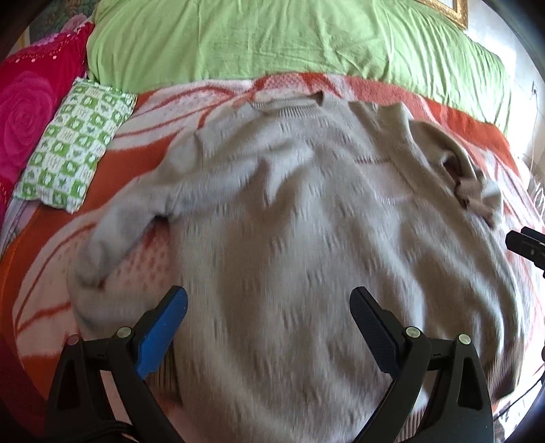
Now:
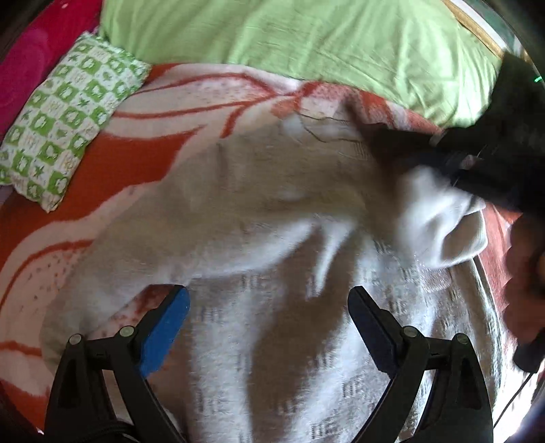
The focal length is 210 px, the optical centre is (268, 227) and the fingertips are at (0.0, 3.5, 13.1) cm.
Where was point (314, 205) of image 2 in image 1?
[265, 155]
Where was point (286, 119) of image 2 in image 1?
[241, 107]
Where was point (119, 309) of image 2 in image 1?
[131, 247]
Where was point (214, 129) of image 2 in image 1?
[191, 126]
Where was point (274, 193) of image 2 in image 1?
[235, 154]
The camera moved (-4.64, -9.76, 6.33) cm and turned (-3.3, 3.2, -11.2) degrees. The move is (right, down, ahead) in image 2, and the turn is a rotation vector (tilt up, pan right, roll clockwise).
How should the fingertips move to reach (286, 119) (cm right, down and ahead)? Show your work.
Match in image 1: (241, 107)
Lens distortion: too large to triangulate
Estimated depth ≈ 26.6 cm
Right of the camera ≈ 2.5 cm
Down from the camera ≈ -15.0 cm
Offset = (right, down, depth) - fingertips = (2.5, -15.0, 26.6) - (0.0, 3.5, 13.1) = (2.5, -18.5, 13.5) cm
Is that point where the fingertips would close? no
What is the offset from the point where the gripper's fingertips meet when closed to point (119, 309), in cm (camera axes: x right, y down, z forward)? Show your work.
Match in image 1: (131, 247)
Lens distortion: too large to triangulate
Estimated depth ≈ 15.3 cm
Right of the camera ≈ -14.3 cm
Down from the camera ≈ 7.9 cm
Offset = (right, down, depth) - fingertips = (-14.3, 7.9, 15.3) - (0.0, 3.5, 13.1) = (-14.3, 4.4, 2.2) cm
Is that point where the fingertips would close? no
